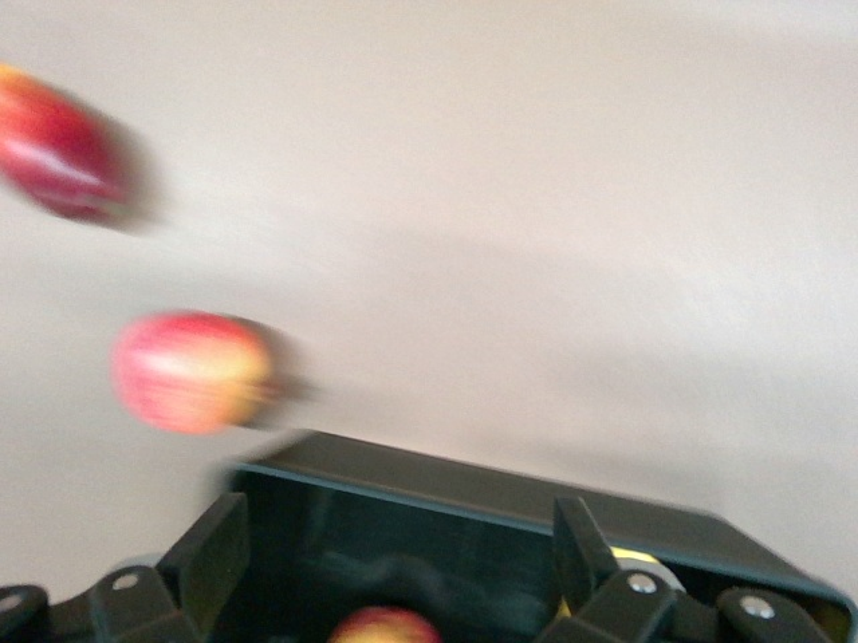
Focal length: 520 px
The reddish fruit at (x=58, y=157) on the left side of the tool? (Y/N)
Y.

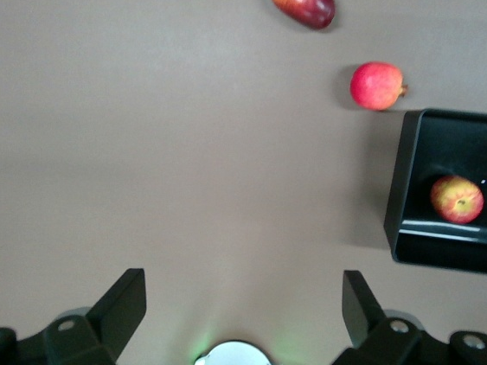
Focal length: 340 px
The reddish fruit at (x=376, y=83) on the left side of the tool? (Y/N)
N.

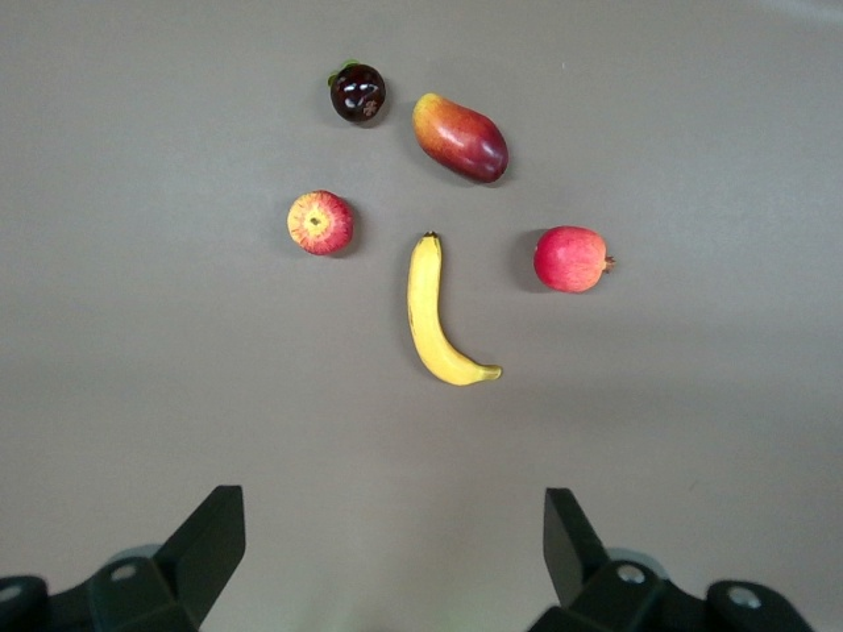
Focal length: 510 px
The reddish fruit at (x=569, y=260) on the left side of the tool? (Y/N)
N.

